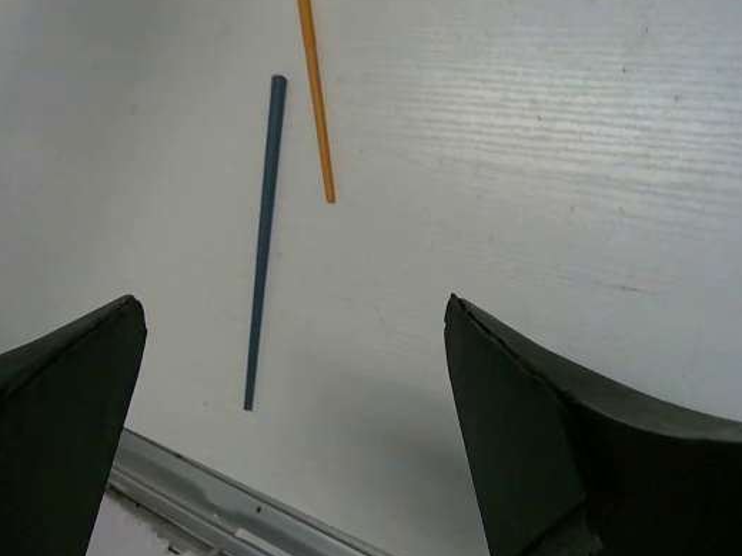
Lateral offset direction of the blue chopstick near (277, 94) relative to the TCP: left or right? left
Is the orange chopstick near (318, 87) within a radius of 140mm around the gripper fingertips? No.
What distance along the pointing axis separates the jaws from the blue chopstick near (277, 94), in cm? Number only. 17.9
